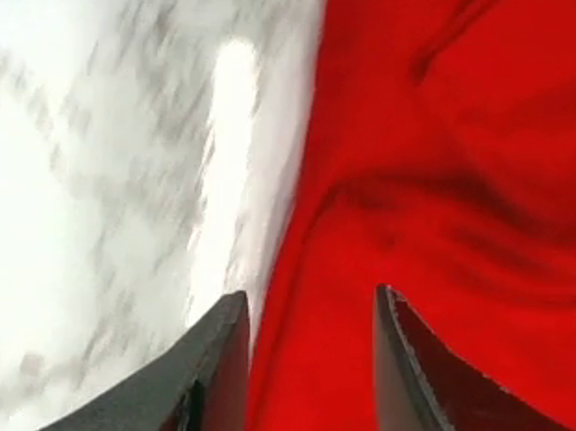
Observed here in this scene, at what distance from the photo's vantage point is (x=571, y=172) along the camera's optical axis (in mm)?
295

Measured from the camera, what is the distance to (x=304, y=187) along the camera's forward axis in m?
0.27

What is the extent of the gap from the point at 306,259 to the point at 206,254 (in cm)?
3.9

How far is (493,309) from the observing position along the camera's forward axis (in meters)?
0.31

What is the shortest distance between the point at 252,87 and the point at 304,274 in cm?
7.8

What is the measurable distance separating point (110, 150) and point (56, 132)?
18 millimetres

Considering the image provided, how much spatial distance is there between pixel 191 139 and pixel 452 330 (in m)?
0.14

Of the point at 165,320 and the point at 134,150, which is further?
the point at 165,320

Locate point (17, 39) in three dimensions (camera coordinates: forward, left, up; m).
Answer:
(0.226, 0.083, 0.054)

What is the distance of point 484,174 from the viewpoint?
284mm

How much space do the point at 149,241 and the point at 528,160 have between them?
0.15m

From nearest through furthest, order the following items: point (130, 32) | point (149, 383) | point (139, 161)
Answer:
1. point (149, 383)
2. point (130, 32)
3. point (139, 161)

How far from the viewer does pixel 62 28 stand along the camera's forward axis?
0.23 m

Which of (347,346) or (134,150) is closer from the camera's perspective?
(134,150)

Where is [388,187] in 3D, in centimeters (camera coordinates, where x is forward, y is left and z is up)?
(28.1, -3.9, 1.1)

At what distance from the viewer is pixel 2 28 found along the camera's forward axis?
22.3 centimetres

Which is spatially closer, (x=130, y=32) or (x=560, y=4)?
(x=130, y=32)

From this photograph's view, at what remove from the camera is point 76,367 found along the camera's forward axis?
28.4 cm

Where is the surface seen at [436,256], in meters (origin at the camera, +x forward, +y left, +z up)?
(0.296, -0.061, -0.017)

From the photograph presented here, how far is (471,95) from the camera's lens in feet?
0.90

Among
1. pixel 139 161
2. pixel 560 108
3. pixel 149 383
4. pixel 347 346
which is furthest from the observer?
pixel 347 346

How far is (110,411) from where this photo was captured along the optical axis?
84mm
